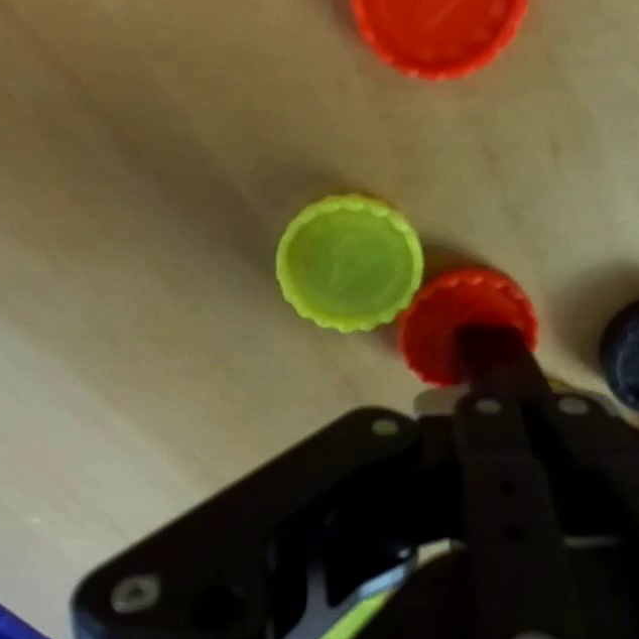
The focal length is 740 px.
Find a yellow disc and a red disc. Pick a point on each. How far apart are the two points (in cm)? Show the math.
Yellow disc: pixel (349, 264), depth ≈ 15.9 cm
Red disc: pixel (430, 330), depth ≈ 16.6 cm
Offset across the image ≈ 2.3 cm
Depth offset = 16.6 - 15.9 = 0.7 cm
Straight-line distance = sqrt(offset across the image^2 + depth offset^2) = sqrt(2.3^2 + 0.7^2) = 2.4 cm
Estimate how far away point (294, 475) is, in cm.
10.7
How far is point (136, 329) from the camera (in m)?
0.176
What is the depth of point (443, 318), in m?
0.165
